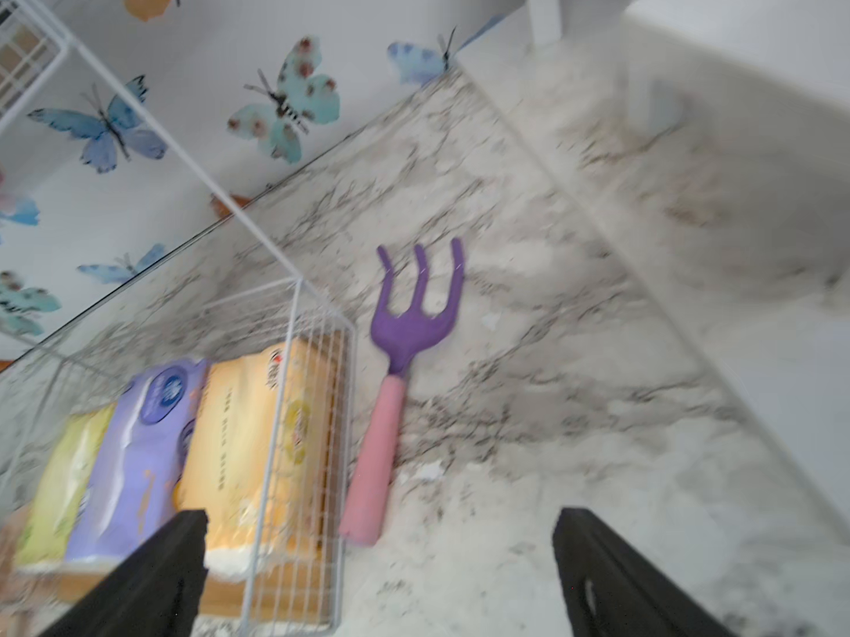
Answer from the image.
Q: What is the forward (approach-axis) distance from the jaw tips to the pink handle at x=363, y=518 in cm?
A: 9.8
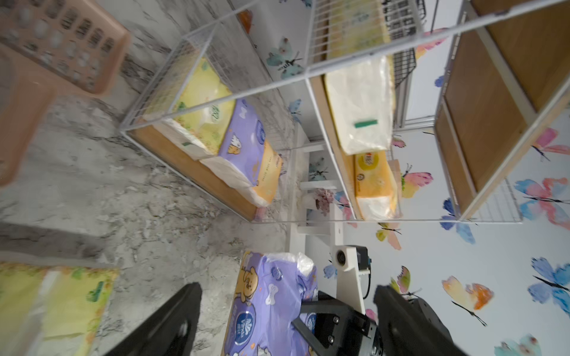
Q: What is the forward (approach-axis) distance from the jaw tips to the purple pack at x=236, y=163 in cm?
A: 24.6
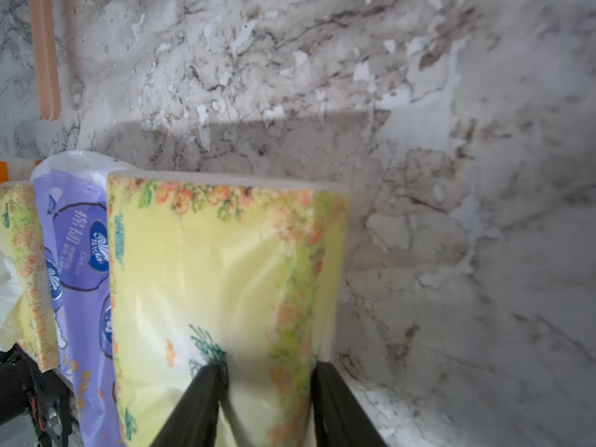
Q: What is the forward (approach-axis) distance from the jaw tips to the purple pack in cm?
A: 6.8
